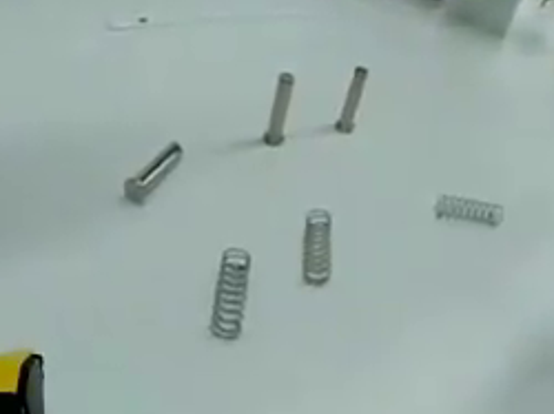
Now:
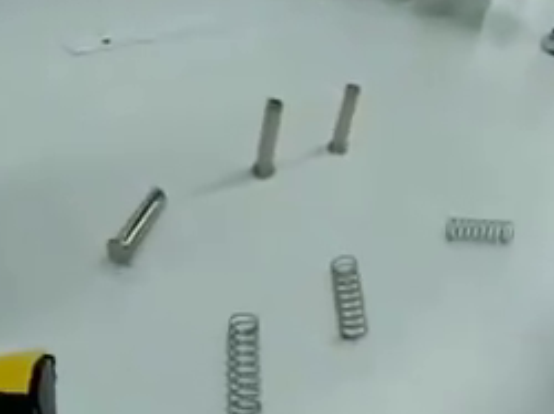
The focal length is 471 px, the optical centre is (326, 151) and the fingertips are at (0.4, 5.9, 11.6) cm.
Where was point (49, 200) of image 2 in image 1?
[76, 148]
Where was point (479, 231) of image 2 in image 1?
[468, 210]
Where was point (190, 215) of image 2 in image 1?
[202, 169]
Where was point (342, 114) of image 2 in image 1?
[350, 94]
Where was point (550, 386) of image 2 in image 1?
[522, 356]
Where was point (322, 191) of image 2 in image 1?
[326, 162]
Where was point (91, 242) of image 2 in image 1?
[110, 183]
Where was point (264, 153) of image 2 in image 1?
[275, 124]
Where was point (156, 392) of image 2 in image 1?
[150, 310]
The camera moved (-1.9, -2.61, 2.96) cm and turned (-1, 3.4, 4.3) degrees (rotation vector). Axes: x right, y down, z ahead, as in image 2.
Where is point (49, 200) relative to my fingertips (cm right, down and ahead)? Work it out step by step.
In image 1: (76, 148)
Lens distortion: too large to triangulate
Estimated depth ≈ 27.1 cm
Right of the camera ≈ -18.2 cm
Down from the camera ≈ 3.2 cm
From the fingertips = (right, down, depth) - fingertips = (-18.2, 3.2, 27.1) - (0.4, 5.9, 11.6) = (-18.6, -2.7, 15.5) cm
If I closed now, would that point be between the fingertips? no
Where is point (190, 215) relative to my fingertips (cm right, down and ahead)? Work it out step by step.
In image 1: (202, 169)
Lens distortion: small
Without the rotation = (202, 169) rotated by (1, -3.4, -4.3) degrees = (173, 171)
Disparity in y = 171 - 215 = -44 px
Pixels from centre = 171 - 151 = 20 px
Depth = (focal length * move down - pixels from centre * move ahead) / disparity = (471 * (-2.61) - 20 * 2.96) / (-44) = (-1229.31 - 59.2) / (-44) = -1288.51 / (-44) = 29.3 cm
Right of the camera ≈ -8.7 cm
Down from the camera ≈ 4.1 cm
From the fingertips = (right, down, depth) - fingertips = (-8.7, 4.1, 29.3) - (0.4, 5.9, 11.6) = (-9.1, -1.8, 17.7) cm
If I closed now, would that point be between the fingertips? no
